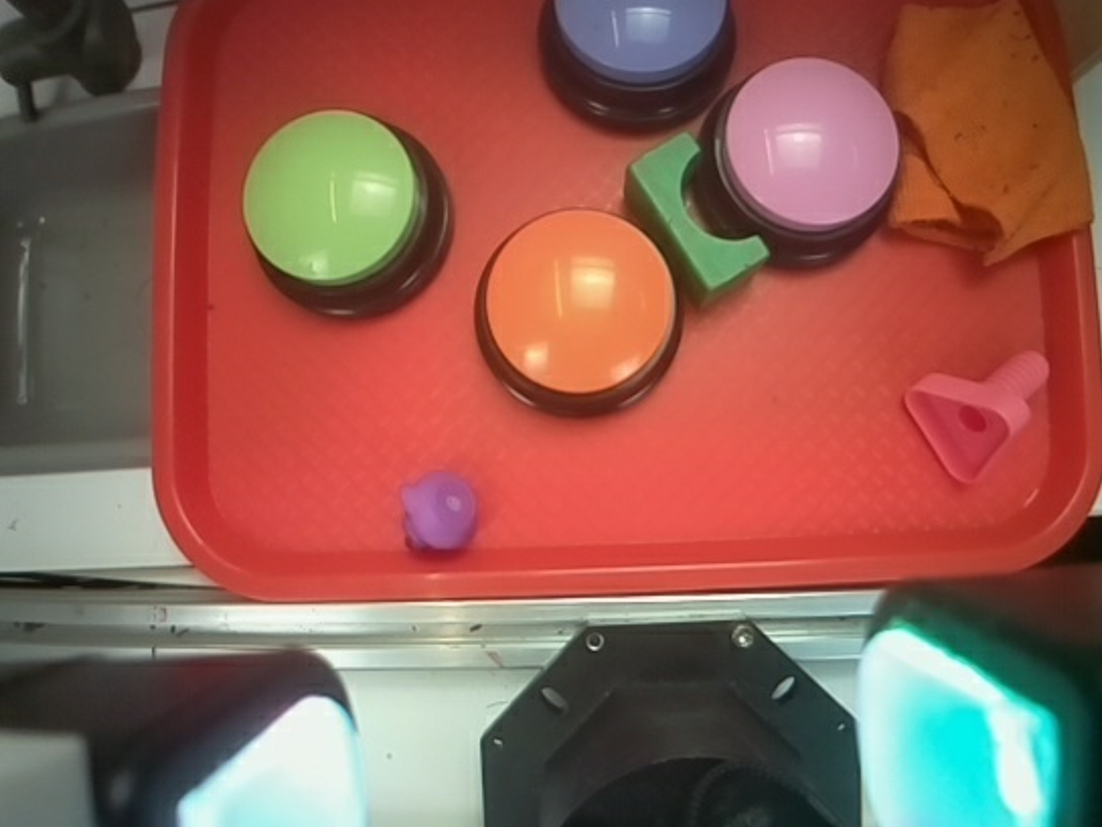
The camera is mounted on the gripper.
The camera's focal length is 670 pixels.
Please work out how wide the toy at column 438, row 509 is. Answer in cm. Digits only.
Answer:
2.9
